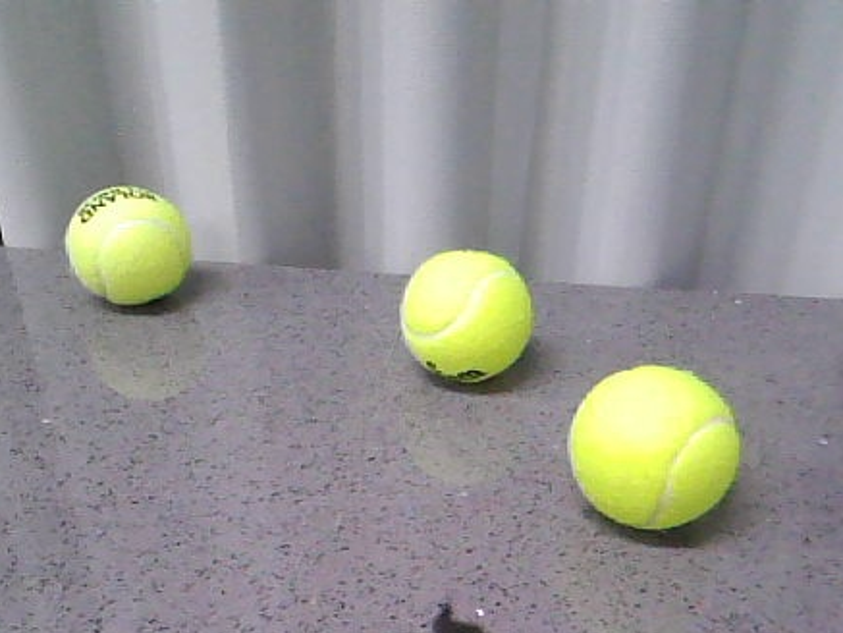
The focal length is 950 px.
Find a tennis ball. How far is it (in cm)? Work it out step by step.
Pixel: (654, 435)
Endpoints: (570, 446), (739, 446)
Span in the image = 739 - 570 = 169 px
Physical span ≈ 6.5 cm
Depth = focal length * physical span / span in the image = 950 * 6.5 / 169 = 36.5 cm
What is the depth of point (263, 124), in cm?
58.4
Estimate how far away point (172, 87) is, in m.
0.576
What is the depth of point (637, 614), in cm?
35.3
